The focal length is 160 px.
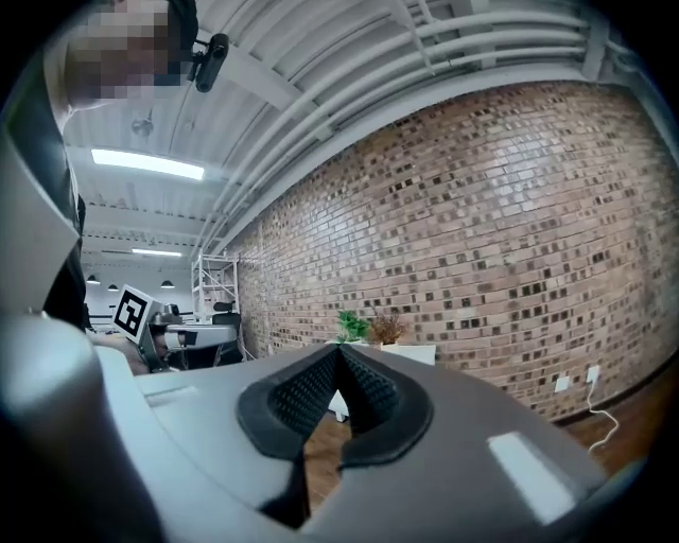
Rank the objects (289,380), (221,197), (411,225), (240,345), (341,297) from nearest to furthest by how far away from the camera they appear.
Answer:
1. (289,380)
2. (411,225)
3. (341,297)
4. (221,197)
5. (240,345)

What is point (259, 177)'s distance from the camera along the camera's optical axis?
1.614 meters

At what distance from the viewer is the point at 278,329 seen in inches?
65.50

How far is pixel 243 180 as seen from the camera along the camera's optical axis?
194.5 centimetres

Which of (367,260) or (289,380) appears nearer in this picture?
(289,380)

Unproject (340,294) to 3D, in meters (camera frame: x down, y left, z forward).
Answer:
(0.205, 0.010, 1.200)

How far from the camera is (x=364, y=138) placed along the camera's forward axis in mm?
1129

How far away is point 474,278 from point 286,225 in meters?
1.674

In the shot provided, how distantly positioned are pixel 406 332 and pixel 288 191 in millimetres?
1798

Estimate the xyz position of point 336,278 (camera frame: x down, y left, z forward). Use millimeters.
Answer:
(86, 34, 1226)

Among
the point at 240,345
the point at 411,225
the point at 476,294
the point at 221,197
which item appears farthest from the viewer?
the point at 240,345

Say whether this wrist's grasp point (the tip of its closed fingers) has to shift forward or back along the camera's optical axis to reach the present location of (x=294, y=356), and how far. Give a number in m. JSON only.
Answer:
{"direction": "back", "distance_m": 0.020}

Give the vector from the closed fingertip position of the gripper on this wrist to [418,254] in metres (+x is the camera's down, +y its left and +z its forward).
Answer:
(-0.131, -0.460, 0.779)

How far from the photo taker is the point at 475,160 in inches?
26.47

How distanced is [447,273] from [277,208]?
183.1cm

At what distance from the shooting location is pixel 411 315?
0.894 metres

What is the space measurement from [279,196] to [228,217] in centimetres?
120.8

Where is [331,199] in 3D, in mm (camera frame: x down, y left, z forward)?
(-570, 82, 1294)

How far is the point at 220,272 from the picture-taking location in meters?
2.793

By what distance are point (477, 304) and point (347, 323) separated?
0.731 metres

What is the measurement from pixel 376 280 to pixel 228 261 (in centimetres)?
252.9

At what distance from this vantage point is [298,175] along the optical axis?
1580 millimetres

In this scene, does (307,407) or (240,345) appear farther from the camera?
(240,345)

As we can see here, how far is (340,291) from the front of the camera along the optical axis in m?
1.202

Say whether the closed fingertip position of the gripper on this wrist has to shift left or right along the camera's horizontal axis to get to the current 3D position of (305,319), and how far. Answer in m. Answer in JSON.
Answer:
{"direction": "left", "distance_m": 0.327}

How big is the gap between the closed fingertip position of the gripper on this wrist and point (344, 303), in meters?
1.092
